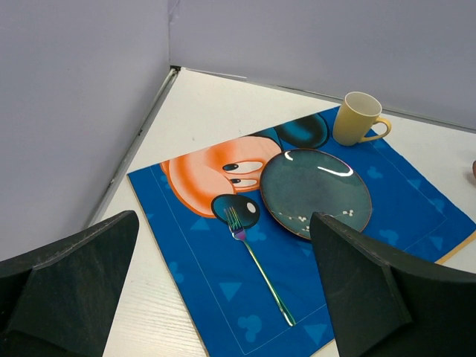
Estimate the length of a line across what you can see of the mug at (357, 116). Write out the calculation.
Physical span ≈ 9.3 cm
Edge pixels: (335, 122), (380, 111)
Span in the image = sqrt((380 - 335)^2 + (122 - 111)^2) = 46 px
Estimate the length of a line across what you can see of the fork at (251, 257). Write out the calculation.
Physical span ≈ 21.3 cm
Edge pixels: (225, 208), (288, 324)
Span in the image = sqrt((288 - 225)^2 + (324 - 208)^2) = 132 px
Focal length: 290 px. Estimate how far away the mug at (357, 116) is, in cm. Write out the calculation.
Distance from the camera = focal length * physical span / span in the image = 290 * 9.3 / 46 = 58.6 cm
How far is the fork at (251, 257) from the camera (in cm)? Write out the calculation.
Distance from the camera = focal length * physical span / span in the image = 290 * 21.3 / 132 = 46.8 cm
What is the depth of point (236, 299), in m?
0.434
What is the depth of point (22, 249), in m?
0.378
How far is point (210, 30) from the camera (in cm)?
71.3
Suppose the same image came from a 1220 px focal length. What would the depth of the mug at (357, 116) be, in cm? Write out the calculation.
Distance from the camera = focal length * physical span / span in the image = 1220 * 9.3 / 46 = 246.7 cm
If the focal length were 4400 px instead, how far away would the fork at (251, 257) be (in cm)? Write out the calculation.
Distance from the camera = focal length * physical span / span in the image = 4400 * 21.3 / 132 = 710.0 cm
